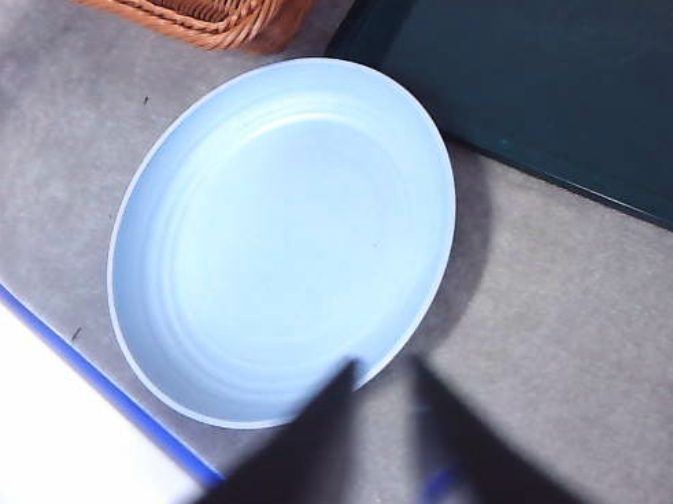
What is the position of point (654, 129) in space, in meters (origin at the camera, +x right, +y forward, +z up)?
(0.144, 0.270, 0.056)

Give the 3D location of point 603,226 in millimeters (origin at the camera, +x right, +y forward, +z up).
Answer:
(121, 271, 11)

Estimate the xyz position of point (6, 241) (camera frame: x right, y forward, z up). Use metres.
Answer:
(-0.220, 0.433, 0.007)

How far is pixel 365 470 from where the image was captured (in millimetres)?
287

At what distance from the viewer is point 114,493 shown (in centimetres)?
33.7

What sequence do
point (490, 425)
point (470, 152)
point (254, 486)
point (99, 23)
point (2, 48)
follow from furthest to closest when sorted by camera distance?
point (2, 48), point (99, 23), point (470, 152), point (490, 425), point (254, 486)

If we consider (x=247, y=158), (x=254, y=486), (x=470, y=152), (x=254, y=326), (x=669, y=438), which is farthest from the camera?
(x=247, y=158)

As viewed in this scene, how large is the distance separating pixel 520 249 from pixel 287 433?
0.716 feet

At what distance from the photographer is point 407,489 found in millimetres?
276

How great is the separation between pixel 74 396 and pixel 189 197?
129 mm

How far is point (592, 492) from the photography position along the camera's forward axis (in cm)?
24.5

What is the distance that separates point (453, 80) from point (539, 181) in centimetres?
7.6

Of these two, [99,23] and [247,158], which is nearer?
[247,158]

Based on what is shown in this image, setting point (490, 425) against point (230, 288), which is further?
point (230, 288)

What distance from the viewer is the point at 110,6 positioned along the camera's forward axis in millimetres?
378

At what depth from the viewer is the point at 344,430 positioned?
90 millimetres

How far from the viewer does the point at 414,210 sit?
0.310 m

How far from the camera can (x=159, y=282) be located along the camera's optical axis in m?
0.352

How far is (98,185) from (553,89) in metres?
0.290

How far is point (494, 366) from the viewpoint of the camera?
0.275m

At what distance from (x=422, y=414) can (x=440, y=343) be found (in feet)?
0.653

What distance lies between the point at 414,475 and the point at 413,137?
0.526 feet
